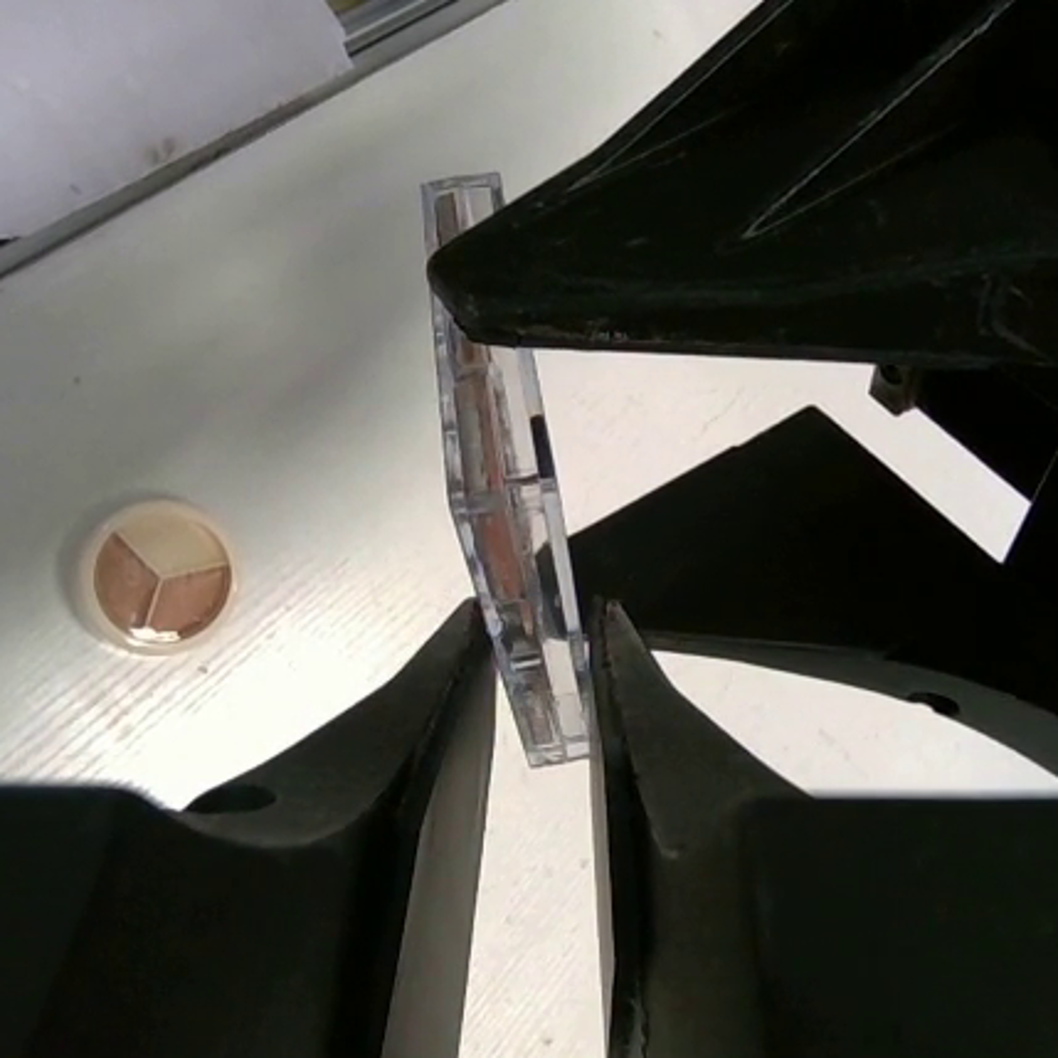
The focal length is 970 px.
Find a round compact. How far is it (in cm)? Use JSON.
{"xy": [156, 578], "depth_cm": 30.2}
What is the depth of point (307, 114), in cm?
36.4
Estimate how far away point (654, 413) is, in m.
0.459
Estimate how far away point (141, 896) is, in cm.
3.6
